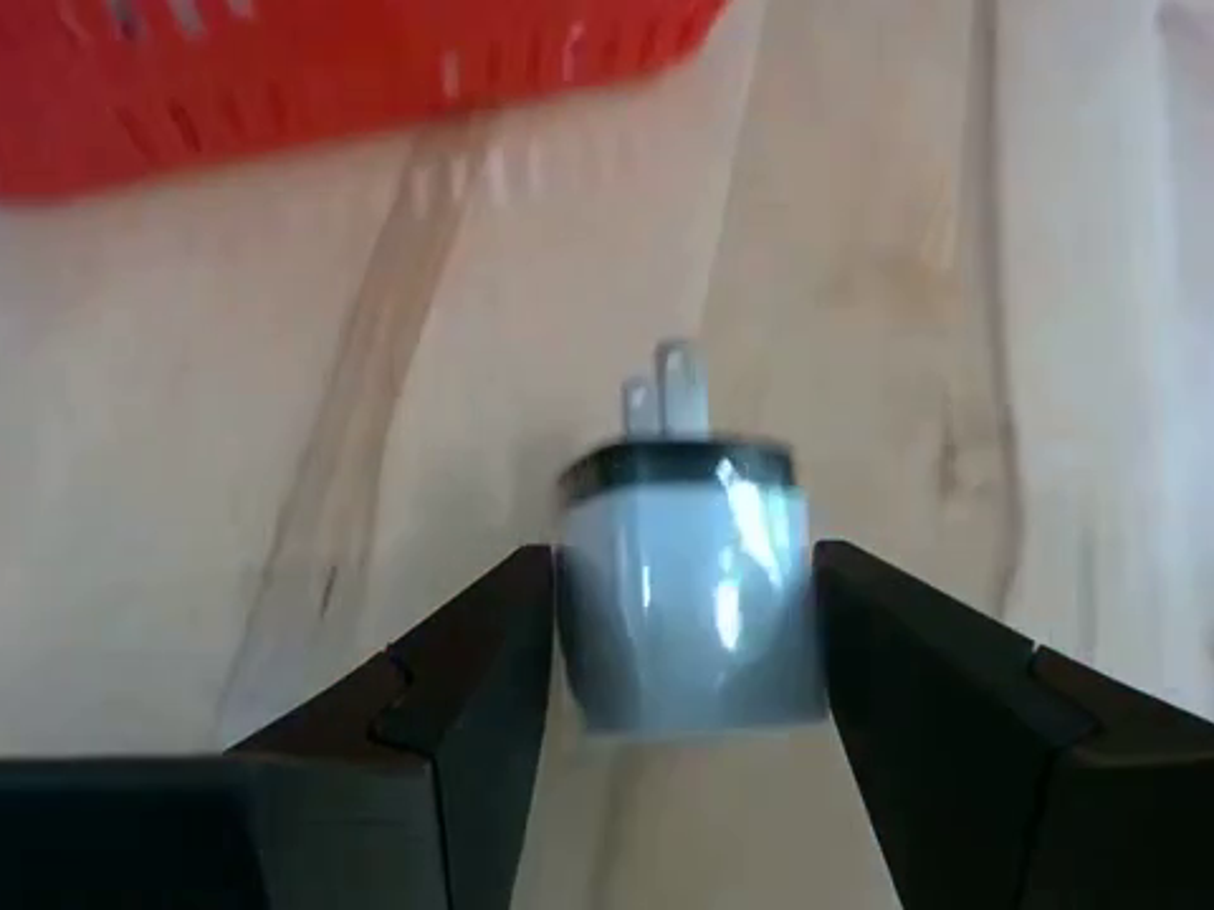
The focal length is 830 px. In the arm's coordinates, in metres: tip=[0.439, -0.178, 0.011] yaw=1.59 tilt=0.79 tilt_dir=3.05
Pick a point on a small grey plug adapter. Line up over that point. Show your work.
Small grey plug adapter: pixel (684, 600)
Spot straight below the gripper: (707, 594)
Offset right in the picture ≈ -0.005 m
Offset up in the picture ≈ -0.002 m
Picture right, in the arm's axes = (cos(yaw), sin(yaw)) = (cos(1.59), sin(1.59)) = (-0.019, 1.000)
Picture up, in the arm's axes = (-sin(yaw), cos(yaw)) = (-1.000, -0.019)
Move = offset right × picture right + offset up × picture up = -0.005 × (-0.019, 1.000) + (-0.002) × (-1.000, -0.019) = (0.002, -0.005) m
Target = tip + move = (0.439, -0.178) + (0.002, -0.005) = (0.441, -0.183) m
Distance to move = √(0.002² + (-0.005)²) = 0.005 m
Lined up already (within 0.02 m)? 0.005 < 0.02, so yes
